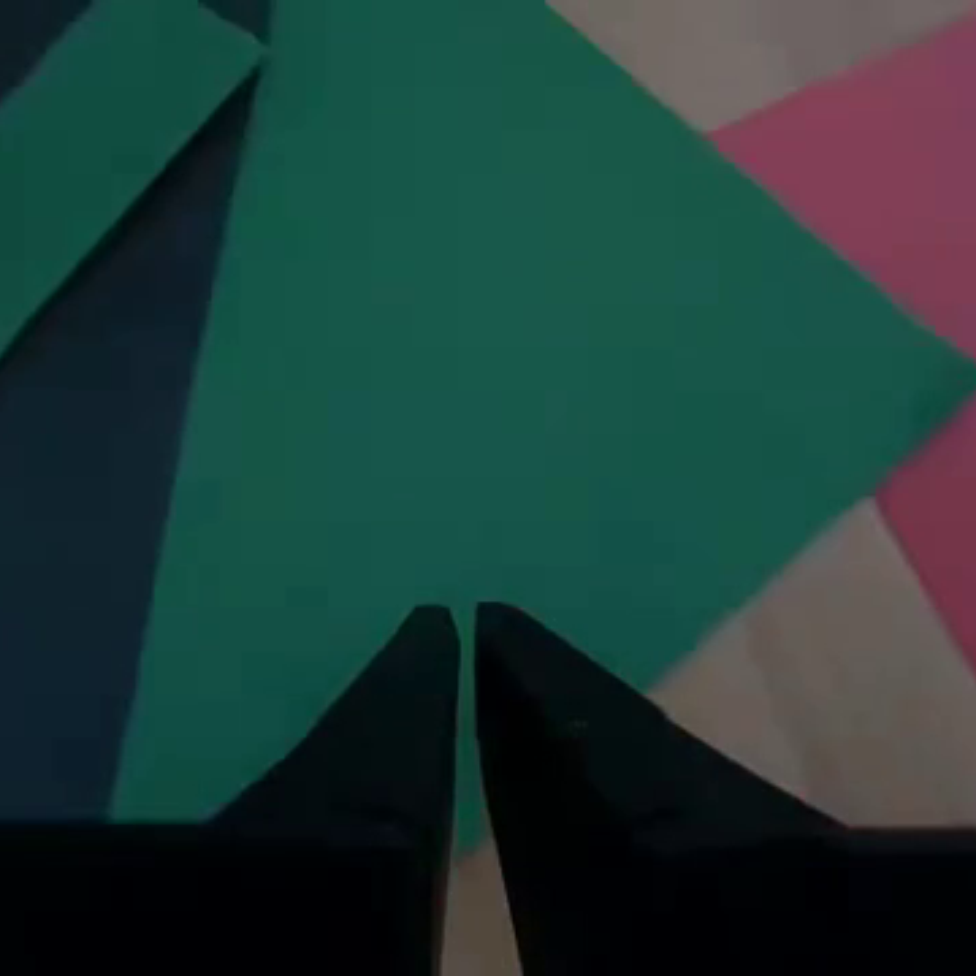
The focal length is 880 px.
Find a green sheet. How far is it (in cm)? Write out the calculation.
Position in the image: (535, 380)
Edge pixels: (197, 383), (841, 511)
Apparent span = √((841 - 197)² + (511 - 383)²) = 657 px
Physical span ≈ 10.3 cm
Depth = focal length × physical span / apparent span = 880 × 10.3 / 657 = 13.8 cm
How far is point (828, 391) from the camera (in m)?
0.132
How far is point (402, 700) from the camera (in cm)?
7.6
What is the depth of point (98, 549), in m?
0.147
